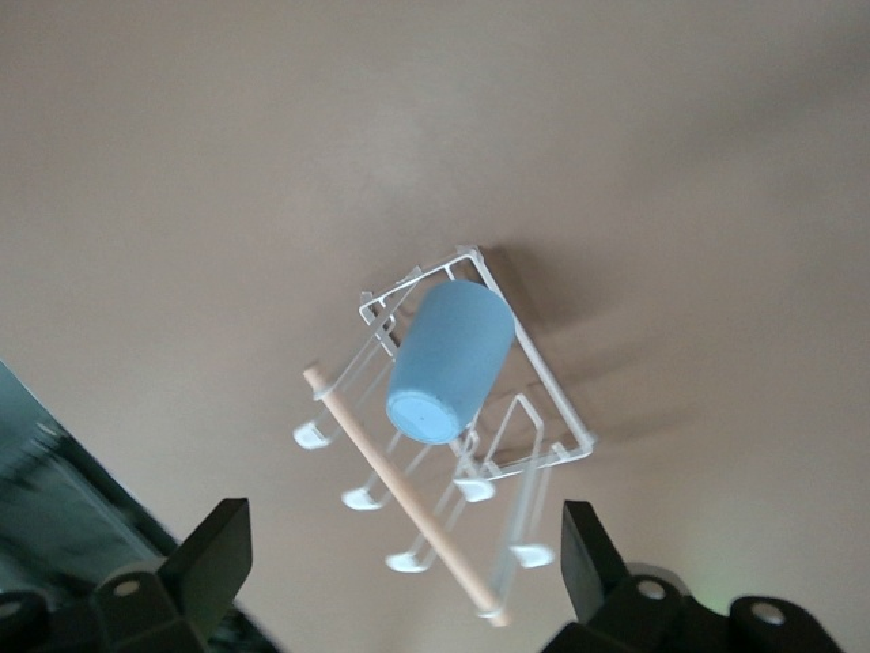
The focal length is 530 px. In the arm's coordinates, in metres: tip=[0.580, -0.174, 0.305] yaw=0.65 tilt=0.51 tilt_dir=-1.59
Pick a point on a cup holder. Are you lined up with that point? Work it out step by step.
Cup holder: pixel (560, 396)
Spot straight below the gripper: (550, 239)
Error right in the picture ≈ 0.020 m
Error up in the picture ≈ -0.147 m
Picture right, in the arm's axes = (cos(yaw), sin(yaw)) = (cos(0.65), sin(0.65)) = (0.796, 0.605)
Picture up, in the arm's axes = (-sin(yaw), cos(yaw)) = (-0.605, 0.796)
Move = error right × picture right + error up × picture up = 0.020 × (0.796, 0.605) + (-0.147) × (-0.605, 0.796) = (0.105, -0.105) m
Goal = tip + move = (0.580, -0.174) + (0.105, -0.105) = (0.685, -0.279) m
Length of the move = √(0.105² + (-0.105)²) = 0.148 m
Lined up (within 0.02 m)? 0.148 ≥ 0.02, so no
